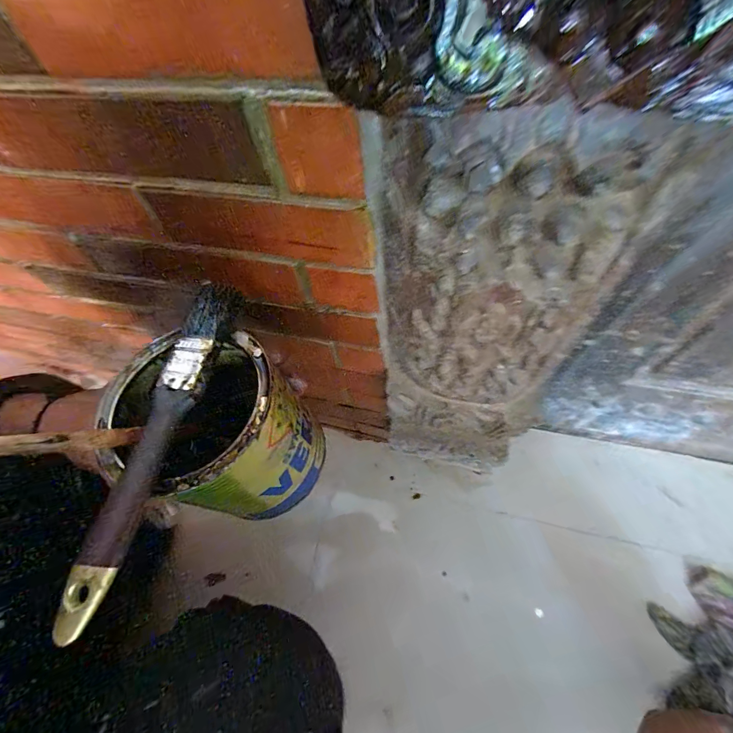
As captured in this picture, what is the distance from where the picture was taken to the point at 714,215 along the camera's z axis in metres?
0.278

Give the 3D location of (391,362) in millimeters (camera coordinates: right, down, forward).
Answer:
(29, -4, 414)

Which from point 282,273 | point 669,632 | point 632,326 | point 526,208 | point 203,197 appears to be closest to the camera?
point 526,208

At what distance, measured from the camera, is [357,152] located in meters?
0.204

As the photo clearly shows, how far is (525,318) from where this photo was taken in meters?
0.241

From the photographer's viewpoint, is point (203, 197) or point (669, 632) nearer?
point (203, 197)

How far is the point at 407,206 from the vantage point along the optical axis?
8.51 inches

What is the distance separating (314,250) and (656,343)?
0.405 meters

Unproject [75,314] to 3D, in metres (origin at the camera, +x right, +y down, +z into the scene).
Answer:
(-0.421, -0.075, 0.514)

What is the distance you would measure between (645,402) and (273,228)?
1.810 ft

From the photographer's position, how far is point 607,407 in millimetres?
541

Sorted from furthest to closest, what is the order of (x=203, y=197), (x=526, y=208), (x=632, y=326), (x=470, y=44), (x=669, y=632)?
(x=669, y=632) → (x=632, y=326) → (x=203, y=197) → (x=526, y=208) → (x=470, y=44)

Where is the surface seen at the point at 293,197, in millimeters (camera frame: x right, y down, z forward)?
(-50, -116, 242)

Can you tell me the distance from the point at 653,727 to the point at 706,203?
0.563 m

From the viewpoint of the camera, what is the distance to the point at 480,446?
0.514 m

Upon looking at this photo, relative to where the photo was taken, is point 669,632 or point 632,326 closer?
point 632,326

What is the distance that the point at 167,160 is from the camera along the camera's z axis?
24.8 centimetres

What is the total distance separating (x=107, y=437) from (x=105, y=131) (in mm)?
211

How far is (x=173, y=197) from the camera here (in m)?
0.274

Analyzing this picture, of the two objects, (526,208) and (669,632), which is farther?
(669,632)

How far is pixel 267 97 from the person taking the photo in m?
0.192

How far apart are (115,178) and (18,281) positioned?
33.0 cm

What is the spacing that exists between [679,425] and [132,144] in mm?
738
